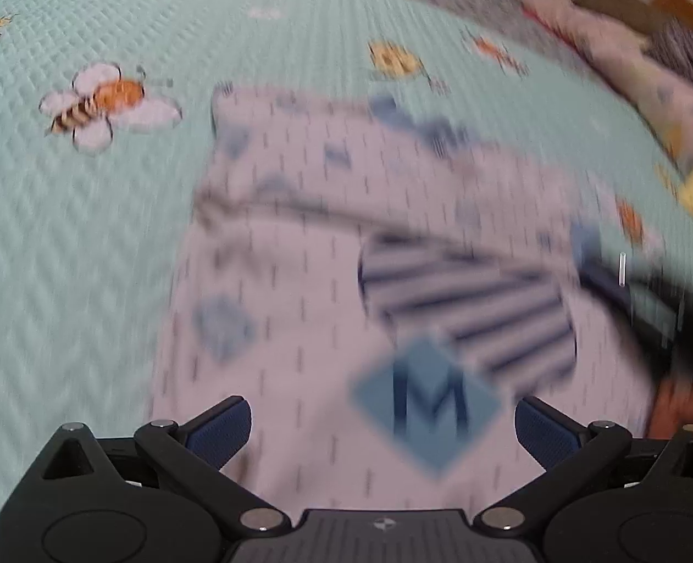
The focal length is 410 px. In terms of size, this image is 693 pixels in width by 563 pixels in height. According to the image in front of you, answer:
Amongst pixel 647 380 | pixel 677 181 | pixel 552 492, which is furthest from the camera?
pixel 677 181

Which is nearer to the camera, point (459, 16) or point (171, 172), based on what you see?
point (171, 172)

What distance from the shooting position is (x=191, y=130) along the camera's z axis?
276 millimetres

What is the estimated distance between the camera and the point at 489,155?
1.183 ft

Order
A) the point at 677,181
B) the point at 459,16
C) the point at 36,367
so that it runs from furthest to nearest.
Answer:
the point at 459,16 > the point at 677,181 > the point at 36,367

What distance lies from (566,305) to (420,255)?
127 millimetres

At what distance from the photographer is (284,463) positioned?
0.166m

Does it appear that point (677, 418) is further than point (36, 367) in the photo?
Yes

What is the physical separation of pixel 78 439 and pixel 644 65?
4.157ft

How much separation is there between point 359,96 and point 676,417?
1.246 feet

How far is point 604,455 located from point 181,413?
163mm

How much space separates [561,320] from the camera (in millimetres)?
271

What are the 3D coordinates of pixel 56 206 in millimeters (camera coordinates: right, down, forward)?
(-181, -48, 205)

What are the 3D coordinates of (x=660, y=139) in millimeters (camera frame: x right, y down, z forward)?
(758, -367, 746)

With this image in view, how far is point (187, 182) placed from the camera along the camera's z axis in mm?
246

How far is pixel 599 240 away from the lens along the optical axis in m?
0.335

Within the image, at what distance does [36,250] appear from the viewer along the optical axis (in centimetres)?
18.6

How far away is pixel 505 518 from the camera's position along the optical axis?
5.5 centimetres

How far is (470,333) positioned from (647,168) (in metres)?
0.640

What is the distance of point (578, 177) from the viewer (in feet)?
1.420

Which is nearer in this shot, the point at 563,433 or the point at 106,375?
the point at 563,433

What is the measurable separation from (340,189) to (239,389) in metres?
0.145

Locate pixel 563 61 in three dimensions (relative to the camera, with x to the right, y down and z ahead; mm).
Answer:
(540, -579, 841)
